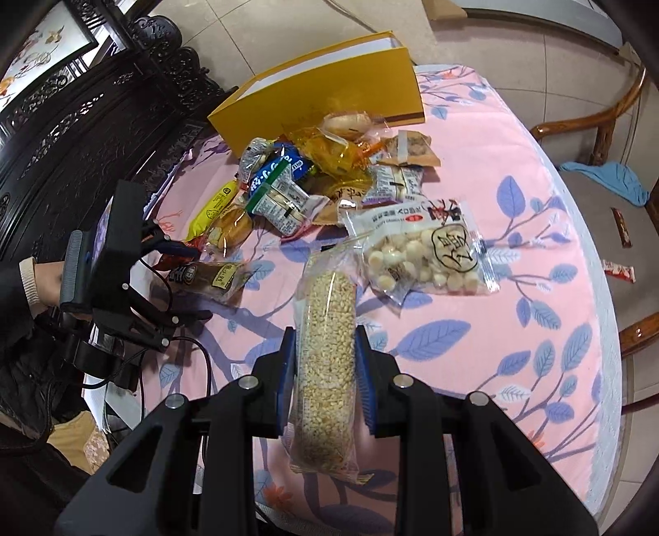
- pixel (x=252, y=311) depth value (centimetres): 24
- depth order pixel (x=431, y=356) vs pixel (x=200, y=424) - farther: pixel (x=431, y=356)
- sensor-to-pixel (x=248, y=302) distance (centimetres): 25
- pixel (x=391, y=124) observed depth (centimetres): 32
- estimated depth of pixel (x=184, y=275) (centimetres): 27
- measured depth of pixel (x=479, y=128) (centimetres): 26
